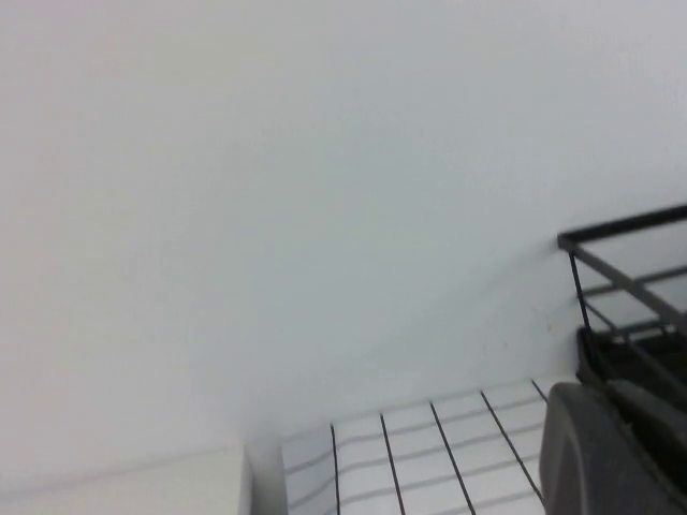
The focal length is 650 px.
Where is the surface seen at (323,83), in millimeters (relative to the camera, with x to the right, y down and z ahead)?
(-18, -148, 534)

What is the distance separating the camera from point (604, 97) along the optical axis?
557 mm

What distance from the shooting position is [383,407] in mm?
654

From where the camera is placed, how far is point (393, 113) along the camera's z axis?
0.548 meters

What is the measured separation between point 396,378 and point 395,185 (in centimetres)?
19.6

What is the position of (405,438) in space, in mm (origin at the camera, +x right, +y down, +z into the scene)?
(55, 162, 608)

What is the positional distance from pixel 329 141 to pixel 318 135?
1.0cm

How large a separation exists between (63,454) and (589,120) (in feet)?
1.891

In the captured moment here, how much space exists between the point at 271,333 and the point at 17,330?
0.740 feet

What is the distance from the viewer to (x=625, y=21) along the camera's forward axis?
53.5 cm

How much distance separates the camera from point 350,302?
2.004ft

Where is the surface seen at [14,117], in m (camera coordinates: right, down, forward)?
(-0.265, -0.117, 0.526)

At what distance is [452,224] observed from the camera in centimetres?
59.0

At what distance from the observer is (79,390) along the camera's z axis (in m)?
0.617

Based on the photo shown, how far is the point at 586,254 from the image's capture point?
0.560 meters

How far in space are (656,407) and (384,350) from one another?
1.753 feet

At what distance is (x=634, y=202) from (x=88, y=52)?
0.481 meters

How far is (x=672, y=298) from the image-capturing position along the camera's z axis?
63.4 centimetres
